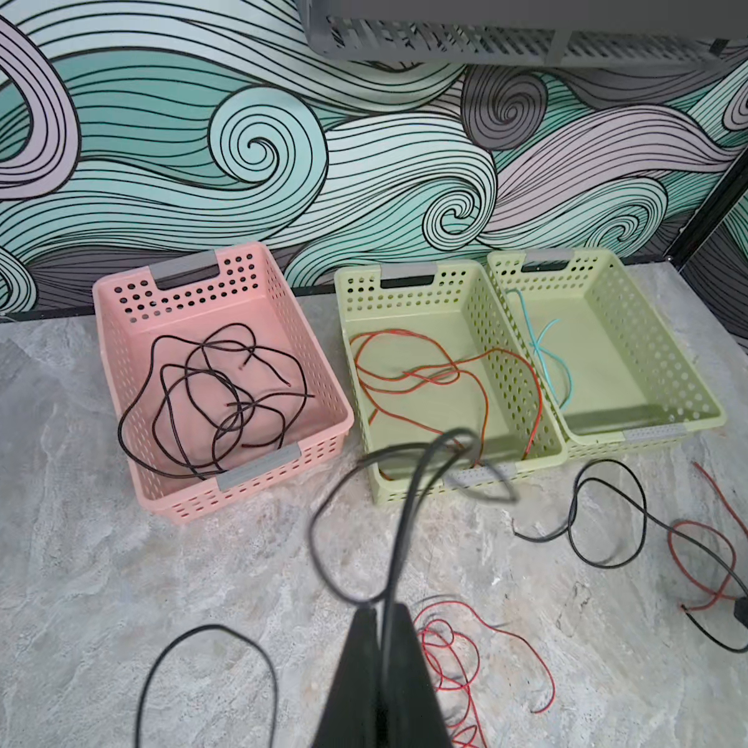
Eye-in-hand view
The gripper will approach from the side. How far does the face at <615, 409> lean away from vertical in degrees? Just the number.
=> 88
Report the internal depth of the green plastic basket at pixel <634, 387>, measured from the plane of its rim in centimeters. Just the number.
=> 8.0
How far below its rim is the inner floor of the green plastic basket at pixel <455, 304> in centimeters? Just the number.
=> 7.8
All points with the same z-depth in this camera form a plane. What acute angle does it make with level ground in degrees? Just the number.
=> 36
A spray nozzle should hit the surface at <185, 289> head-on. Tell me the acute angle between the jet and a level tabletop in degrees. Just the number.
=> 9
